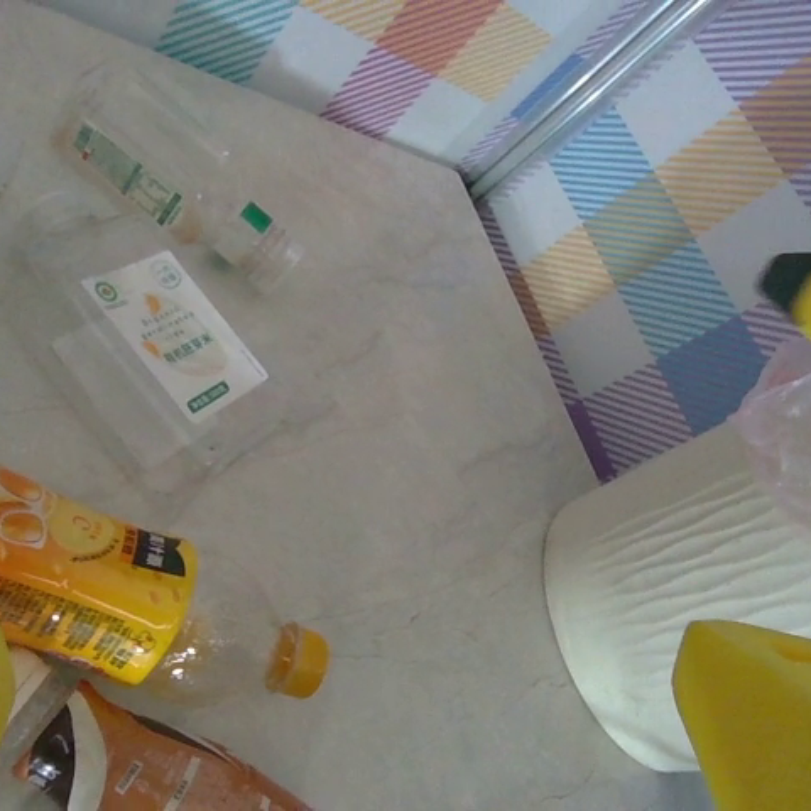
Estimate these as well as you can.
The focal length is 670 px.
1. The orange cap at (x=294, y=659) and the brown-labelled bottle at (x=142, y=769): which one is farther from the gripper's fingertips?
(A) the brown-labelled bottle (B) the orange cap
B
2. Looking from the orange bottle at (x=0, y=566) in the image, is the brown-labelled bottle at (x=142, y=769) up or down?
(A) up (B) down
B
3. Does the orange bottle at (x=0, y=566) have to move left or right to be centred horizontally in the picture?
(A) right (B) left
A
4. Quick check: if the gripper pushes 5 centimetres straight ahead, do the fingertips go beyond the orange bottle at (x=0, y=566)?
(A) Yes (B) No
B
